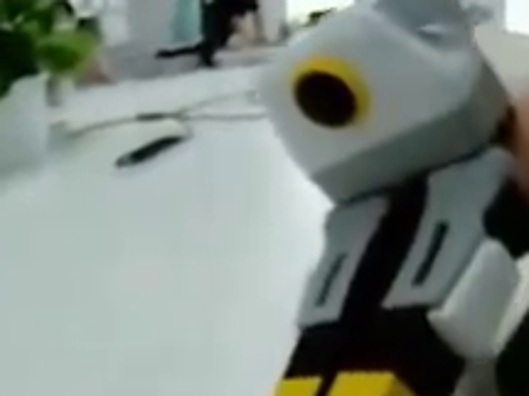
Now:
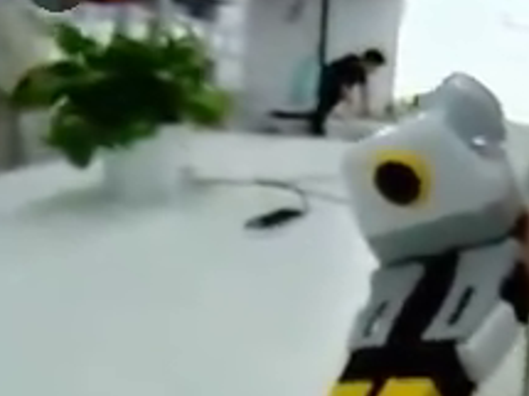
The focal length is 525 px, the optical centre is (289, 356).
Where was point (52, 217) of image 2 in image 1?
out of view
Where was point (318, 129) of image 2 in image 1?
[209, 61]
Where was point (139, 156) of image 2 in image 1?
out of view
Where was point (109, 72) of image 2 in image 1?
out of view
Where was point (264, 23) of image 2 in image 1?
out of view
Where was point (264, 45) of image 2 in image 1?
out of view
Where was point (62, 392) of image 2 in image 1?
out of view
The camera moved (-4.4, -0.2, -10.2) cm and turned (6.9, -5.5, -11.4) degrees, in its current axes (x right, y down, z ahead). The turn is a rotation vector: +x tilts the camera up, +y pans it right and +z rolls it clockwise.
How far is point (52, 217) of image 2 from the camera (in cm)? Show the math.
Same point in image 1: out of view, so can't triangulate
Depth by eye ≈ 72.9 cm
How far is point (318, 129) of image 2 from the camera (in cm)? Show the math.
Same point in image 1: (209, 61)
Lens distortion: too large to triangulate
Depth by eye ≈ 205.4 cm
